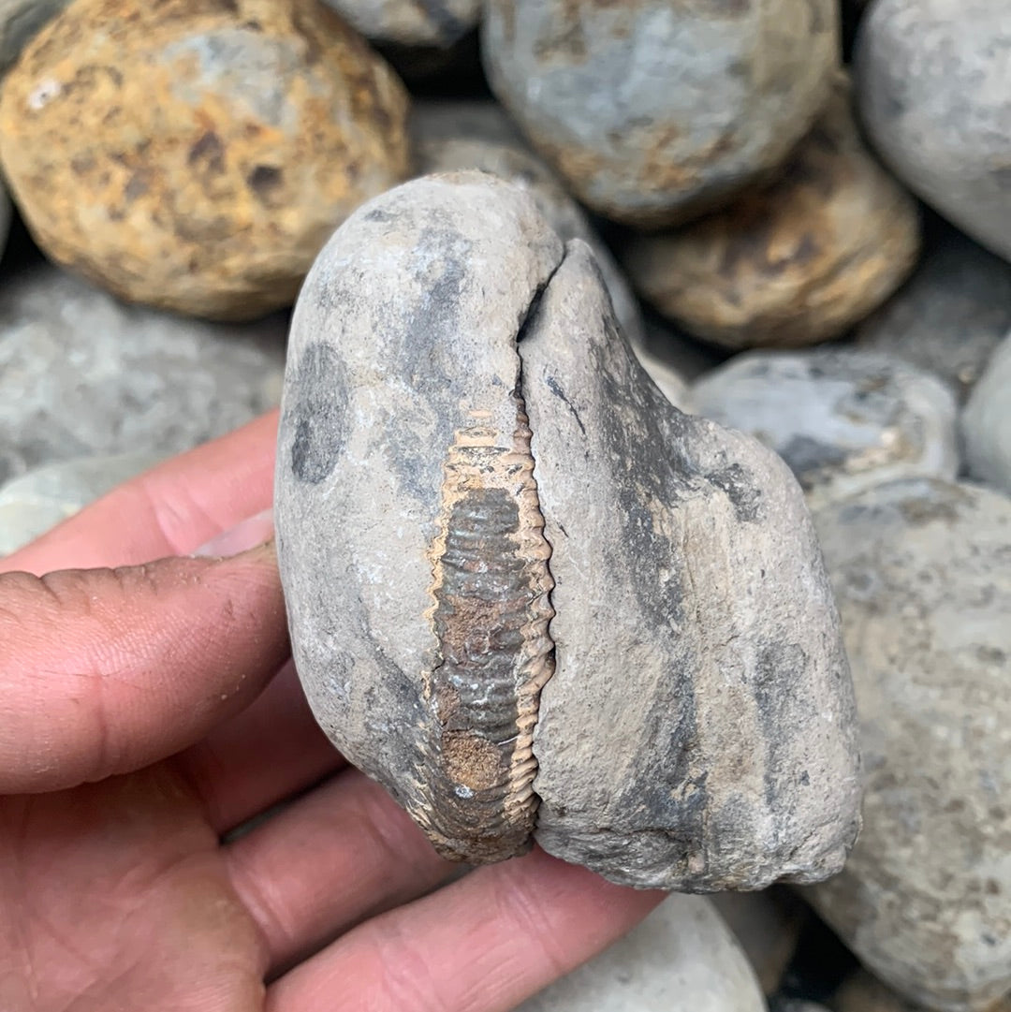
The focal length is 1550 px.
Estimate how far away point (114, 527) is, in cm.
24.1
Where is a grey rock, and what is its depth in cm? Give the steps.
Location: (528, 522)
Opposite edges: (336, 234), (751, 887)
Span in pixels = √((751 − 336)² + (887 − 234)²) = 774 px
Physical span ≈ 9.3 cm
Depth = focal length × physical span ÷ span in pixels = 1550 × 9.3 ÷ 774 = 18.6 cm
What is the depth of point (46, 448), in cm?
27.3
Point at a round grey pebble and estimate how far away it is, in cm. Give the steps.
Location: (837, 416)
Opposite edges: (694, 386), (955, 440)
Span in pixels = √((955 − 694)² + (440 − 386)²) = 267 px
Physical span ≈ 4.6 cm
Depth = focal length × physical span ÷ span in pixels = 1550 × 4.6 ÷ 267 = 26.7 cm
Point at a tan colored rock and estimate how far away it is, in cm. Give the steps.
Location: (788, 249)
Opposite edges: (661, 312), (903, 190)
Span in pixels = √((903 − 661)² + (312 − 190)²) = 271 px
Physical span ≈ 4.9 cm
Depth = focal length × physical span ÷ span in pixels = 1550 × 4.9 ÷ 271 = 28.0 cm
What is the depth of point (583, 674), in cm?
18.2
